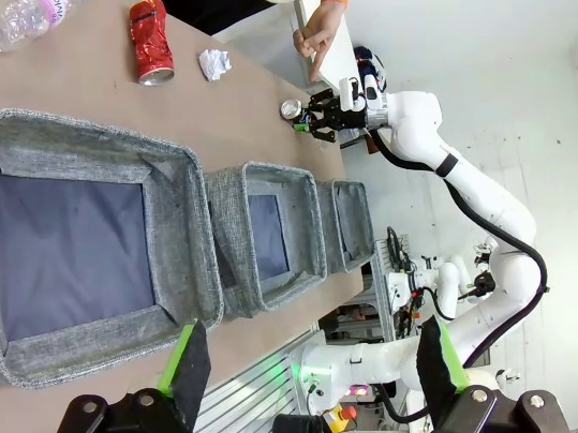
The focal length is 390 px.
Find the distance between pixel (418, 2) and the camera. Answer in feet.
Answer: About 7.2 feet.
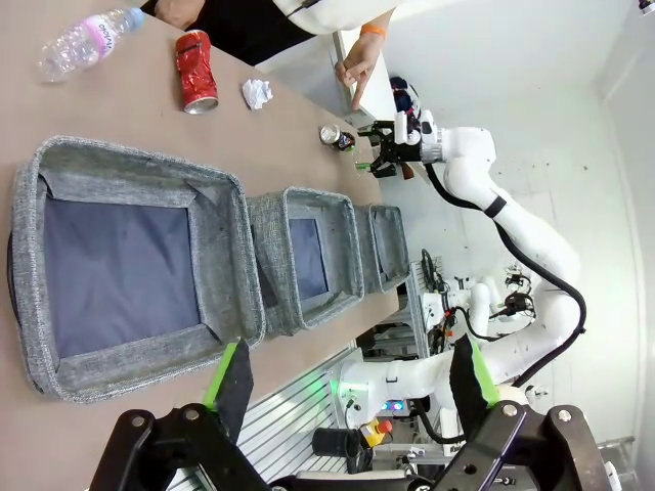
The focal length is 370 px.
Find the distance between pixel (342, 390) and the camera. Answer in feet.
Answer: About 3.3 feet.
